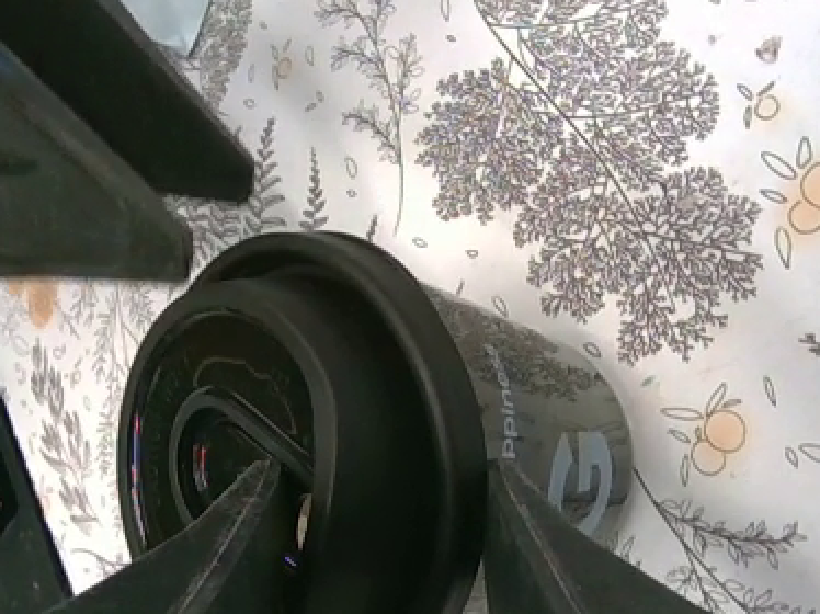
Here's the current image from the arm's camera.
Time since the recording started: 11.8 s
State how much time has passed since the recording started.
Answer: 11.8 s
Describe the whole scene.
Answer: A see-through container with a black lid and pale lettering lies on a white surface printed with grey plants and orange fruit. Dark gripper fingers reach in from the bottom edge, and other black parts show at the left.
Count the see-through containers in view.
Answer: One
How far forward of the tool tip is the cup @ 560,419, along the tool axis, in centimetres? Answer in JSON.
Answer: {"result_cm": 2.7}
What's the sideways correction so the jaws line up with the cup @ 560,419, in centimetres? Answer in JSON. Positive means left.
Answer: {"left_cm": -3.5}
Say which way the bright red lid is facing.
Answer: The lid is black, not red.
